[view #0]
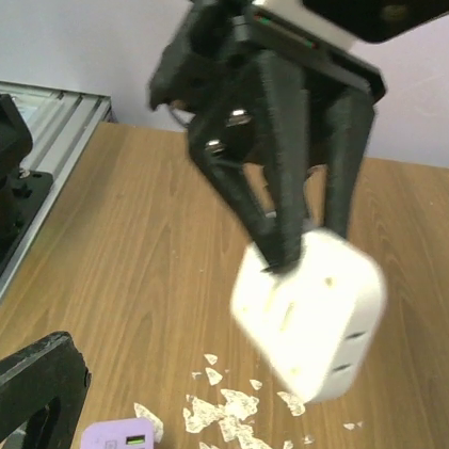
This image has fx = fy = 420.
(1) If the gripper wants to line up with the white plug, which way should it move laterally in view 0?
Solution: Right.
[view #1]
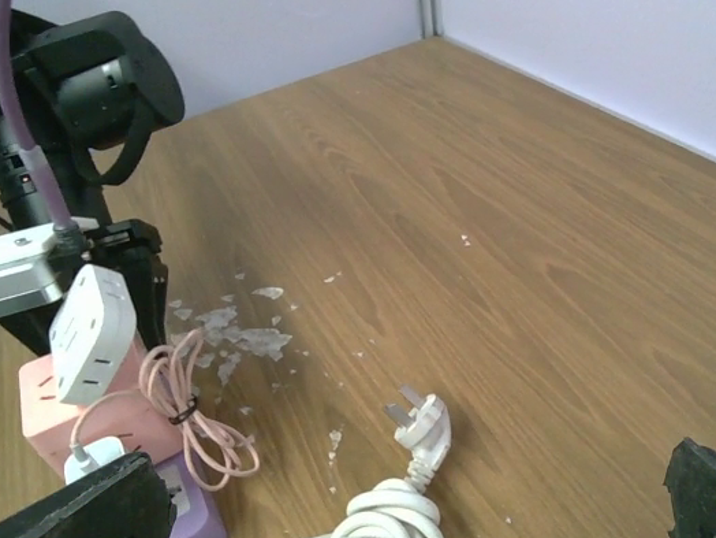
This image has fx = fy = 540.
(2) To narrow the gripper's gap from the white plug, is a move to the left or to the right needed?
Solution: Left.
